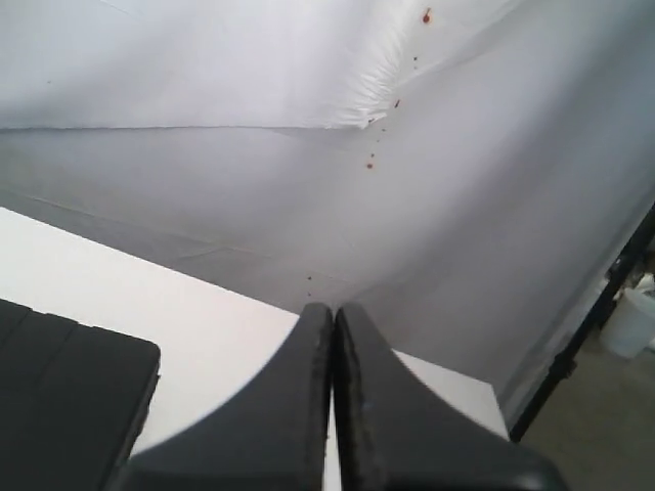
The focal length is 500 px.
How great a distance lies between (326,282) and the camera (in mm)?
1017

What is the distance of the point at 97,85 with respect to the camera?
0.860 m

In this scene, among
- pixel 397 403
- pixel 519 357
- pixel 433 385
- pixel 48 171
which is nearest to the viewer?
pixel 397 403

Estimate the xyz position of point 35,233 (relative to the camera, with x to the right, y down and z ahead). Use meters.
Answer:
(-0.353, 0.010, 0.616)

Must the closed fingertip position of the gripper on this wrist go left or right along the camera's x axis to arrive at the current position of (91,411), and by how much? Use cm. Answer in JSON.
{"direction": "left", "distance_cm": 17.3}

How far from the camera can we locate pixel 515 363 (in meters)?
1.065

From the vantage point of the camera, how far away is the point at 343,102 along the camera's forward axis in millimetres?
832

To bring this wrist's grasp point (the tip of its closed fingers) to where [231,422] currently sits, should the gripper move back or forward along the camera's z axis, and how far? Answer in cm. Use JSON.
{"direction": "back", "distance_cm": 5.3}

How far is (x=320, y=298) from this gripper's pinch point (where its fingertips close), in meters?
0.920

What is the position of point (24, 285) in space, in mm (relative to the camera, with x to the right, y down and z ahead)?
(-319, 63, 536)

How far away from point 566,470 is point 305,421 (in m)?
2.150

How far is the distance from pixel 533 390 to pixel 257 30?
85.7cm

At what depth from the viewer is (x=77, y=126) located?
2.941 ft

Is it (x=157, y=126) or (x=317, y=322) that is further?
(x=157, y=126)

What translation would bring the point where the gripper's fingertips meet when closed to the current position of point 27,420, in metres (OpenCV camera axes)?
(-0.206, 0.100, 0.227)

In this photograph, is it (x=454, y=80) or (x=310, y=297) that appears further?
(x=310, y=297)

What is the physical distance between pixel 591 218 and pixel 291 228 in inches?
21.61

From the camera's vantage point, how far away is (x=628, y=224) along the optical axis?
0.917 m

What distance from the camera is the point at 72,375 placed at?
390 mm

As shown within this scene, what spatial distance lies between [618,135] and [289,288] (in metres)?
0.659

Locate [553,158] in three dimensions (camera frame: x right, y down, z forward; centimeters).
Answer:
(39.6, -11.8, 88.9)

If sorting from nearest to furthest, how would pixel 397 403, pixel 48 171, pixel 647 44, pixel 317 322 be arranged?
pixel 397 403, pixel 317 322, pixel 647 44, pixel 48 171

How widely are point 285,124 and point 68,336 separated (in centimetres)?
54.1

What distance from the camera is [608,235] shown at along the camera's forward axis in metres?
0.926

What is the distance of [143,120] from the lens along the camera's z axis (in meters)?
0.886

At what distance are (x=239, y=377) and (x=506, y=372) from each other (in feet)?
2.405

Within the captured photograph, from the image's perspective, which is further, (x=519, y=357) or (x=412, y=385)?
(x=519, y=357)
